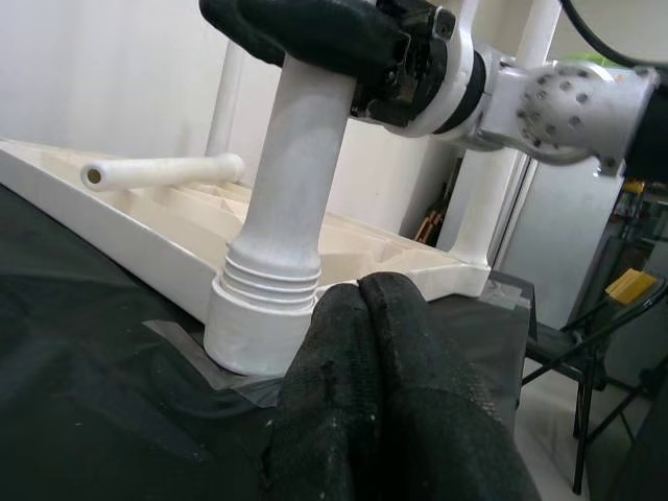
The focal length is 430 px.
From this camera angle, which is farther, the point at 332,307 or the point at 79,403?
the point at 79,403

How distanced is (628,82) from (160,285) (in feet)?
0.988

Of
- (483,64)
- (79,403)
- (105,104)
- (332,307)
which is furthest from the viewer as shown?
(105,104)

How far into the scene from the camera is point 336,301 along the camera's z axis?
0.273 feet

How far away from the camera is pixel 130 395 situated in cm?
18.3

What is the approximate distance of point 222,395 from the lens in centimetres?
19.9

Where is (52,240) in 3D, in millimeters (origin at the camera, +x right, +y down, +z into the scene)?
(-218, -8, 314)

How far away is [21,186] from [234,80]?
29.4 cm

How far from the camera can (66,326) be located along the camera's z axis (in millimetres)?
218

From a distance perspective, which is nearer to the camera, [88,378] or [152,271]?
[88,378]

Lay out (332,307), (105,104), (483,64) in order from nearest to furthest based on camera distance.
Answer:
(332,307), (483,64), (105,104)

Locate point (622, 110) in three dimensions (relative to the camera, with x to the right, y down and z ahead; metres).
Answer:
(0.149, -0.075, 0.222)

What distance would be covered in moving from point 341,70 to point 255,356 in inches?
5.68

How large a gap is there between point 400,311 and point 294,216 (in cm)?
13.7

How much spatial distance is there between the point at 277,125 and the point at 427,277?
281mm

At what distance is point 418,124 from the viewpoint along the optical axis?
22.7cm

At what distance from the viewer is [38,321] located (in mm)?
212

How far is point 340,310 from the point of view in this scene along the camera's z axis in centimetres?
7.7

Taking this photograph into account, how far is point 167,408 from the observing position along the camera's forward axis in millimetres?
182

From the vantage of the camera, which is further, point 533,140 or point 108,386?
point 533,140

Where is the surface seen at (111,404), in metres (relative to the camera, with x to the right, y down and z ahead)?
(-0.096, 0.064, 0.174)

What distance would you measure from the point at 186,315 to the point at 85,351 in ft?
0.229

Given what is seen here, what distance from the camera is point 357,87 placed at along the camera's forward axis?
20.3cm
